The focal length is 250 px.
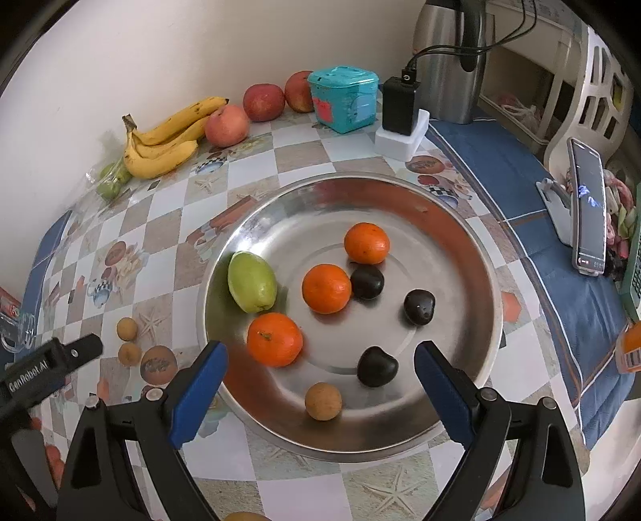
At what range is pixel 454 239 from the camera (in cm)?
18.6

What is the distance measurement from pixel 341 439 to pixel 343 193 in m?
0.205

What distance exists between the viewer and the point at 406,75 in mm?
184

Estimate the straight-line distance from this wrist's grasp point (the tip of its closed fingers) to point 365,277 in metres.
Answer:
0.071

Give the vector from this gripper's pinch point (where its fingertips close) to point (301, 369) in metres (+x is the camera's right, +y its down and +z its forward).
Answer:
(-0.015, 0.034, 0.046)

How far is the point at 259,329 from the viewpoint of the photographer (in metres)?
0.162

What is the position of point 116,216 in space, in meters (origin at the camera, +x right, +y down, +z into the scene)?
(-0.347, -0.102, 0.305)

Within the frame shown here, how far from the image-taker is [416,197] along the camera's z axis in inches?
7.94

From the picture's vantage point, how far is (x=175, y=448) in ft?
0.156

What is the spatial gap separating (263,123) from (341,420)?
0.431 m

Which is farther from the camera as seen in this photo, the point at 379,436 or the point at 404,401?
the point at 404,401

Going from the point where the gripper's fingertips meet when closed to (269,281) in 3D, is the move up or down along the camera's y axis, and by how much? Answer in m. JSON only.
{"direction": "up", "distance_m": 0.032}

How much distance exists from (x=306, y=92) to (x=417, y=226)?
29.3 cm

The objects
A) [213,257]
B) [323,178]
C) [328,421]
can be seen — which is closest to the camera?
[328,421]

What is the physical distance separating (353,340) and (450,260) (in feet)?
0.351

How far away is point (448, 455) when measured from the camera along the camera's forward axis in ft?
0.416

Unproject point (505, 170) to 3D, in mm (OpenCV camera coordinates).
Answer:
(261, -147, 248)

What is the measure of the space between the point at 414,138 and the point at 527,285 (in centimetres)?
20.9

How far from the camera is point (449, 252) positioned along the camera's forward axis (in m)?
0.191

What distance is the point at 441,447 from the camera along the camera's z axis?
0.132 meters

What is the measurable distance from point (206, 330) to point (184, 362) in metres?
0.057

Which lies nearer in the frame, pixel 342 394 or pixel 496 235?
pixel 342 394

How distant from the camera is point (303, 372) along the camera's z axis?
17.4cm

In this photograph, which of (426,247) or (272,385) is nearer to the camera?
(272,385)

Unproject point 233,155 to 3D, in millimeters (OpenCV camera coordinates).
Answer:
(-124, -175, 313)

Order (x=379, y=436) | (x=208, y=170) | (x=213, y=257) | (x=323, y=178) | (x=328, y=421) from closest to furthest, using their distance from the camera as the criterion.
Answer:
(x=379, y=436)
(x=328, y=421)
(x=213, y=257)
(x=323, y=178)
(x=208, y=170)

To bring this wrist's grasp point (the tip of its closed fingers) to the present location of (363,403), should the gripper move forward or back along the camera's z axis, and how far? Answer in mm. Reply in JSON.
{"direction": "forward", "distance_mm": 29}
